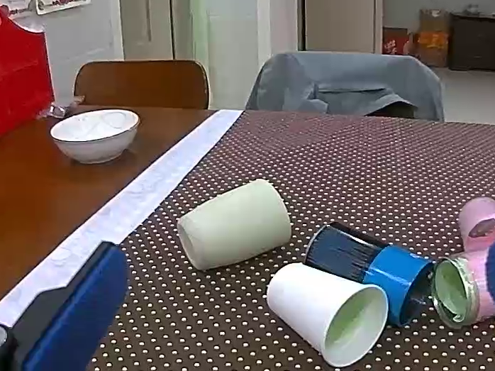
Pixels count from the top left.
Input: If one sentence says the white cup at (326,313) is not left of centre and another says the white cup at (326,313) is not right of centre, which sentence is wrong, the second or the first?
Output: the second
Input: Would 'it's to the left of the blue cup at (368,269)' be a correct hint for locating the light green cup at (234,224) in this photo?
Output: yes
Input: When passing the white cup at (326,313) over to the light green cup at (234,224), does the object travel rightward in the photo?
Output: no
